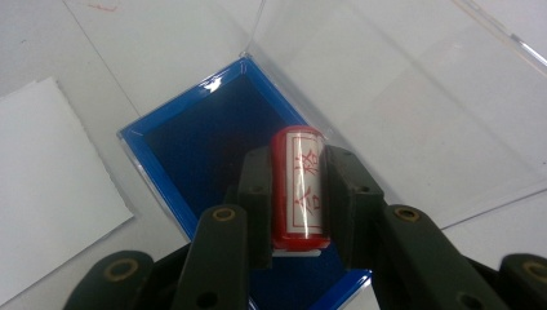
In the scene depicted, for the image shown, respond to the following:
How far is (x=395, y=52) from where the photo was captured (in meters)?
0.19

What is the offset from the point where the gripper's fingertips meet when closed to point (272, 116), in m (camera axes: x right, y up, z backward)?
(-0.009, 0.029, -0.041)

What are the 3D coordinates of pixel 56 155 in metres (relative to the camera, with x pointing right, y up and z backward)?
(-0.119, 0.000, -0.153)

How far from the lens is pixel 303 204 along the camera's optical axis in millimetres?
90

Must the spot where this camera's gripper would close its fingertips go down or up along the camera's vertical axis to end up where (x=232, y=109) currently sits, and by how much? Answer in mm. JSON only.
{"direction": "up", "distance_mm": 34}

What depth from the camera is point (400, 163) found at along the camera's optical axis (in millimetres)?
164

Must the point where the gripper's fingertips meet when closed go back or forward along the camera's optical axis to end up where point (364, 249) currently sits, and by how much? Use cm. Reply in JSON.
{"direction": "back", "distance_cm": 3.6}

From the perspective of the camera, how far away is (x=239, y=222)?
0.223 ft

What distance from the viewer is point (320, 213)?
0.09 m

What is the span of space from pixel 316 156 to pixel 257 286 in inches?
2.66

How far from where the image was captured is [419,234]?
2.47 inches

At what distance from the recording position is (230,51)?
0.18m

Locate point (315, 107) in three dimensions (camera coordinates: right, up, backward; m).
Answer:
(0.027, 0.030, -0.174)

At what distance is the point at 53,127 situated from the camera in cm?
15.9

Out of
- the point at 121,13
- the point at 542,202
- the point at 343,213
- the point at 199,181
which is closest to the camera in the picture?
the point at 343,213

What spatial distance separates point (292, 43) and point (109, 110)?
12.4 cm

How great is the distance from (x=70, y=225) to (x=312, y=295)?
4.93 inches

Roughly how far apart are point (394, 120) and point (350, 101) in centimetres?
2.9

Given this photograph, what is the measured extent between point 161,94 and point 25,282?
0.380 feet

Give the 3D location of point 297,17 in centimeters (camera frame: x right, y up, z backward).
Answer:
(1.8, 9.8, -19.7)

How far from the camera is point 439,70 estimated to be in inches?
7.38

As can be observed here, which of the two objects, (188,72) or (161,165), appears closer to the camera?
(161,165)

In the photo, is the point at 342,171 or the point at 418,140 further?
the point at 418,140

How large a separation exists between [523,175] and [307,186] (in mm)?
155

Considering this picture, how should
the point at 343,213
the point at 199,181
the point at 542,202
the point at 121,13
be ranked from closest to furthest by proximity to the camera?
the point at 343,213 < the point at 199,181 < the point at 542,202 < the point at 121,13

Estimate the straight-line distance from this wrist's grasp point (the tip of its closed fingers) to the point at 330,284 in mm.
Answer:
55

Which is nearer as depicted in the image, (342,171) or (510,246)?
(342,171)
